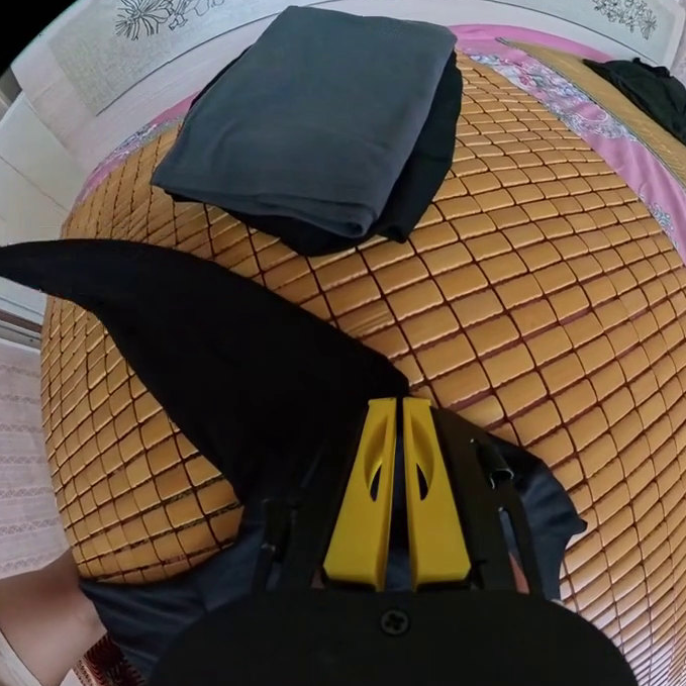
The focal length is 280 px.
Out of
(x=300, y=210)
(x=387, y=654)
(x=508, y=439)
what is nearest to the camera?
(x=387, y=654)

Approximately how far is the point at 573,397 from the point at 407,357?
13.6 centimetres

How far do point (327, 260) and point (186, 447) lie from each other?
19.4 cm

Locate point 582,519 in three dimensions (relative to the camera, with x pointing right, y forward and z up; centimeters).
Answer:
(17.9, 13.3, -12.8)

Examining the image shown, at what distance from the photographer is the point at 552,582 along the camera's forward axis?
0.120 meters

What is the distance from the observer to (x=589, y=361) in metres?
0.173

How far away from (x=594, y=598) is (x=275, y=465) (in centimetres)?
30.6

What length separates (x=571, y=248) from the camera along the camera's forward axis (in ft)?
0.675

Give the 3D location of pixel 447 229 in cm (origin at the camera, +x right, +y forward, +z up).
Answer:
(8.6, 22.9, 10.2)

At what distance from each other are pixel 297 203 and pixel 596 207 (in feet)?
1.023

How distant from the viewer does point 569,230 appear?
212 millimetres

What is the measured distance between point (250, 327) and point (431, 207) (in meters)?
0.187

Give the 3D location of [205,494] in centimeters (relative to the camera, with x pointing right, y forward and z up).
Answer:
(-11.7, 19.6, -11.4)

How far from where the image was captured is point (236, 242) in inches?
10.51

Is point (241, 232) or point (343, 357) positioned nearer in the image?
point (343, 357)

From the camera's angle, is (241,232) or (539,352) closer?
(539,352)

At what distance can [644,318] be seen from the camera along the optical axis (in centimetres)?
17.2

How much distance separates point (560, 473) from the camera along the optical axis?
0.498ft

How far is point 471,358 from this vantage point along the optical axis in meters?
0.191

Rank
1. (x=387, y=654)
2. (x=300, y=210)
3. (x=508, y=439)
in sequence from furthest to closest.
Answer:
1. (x=300, y=210)
2. (x=508, y=439)
3. (x=387, y=654)

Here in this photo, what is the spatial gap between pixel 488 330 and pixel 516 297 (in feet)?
0.135

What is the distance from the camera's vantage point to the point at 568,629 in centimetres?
2.2
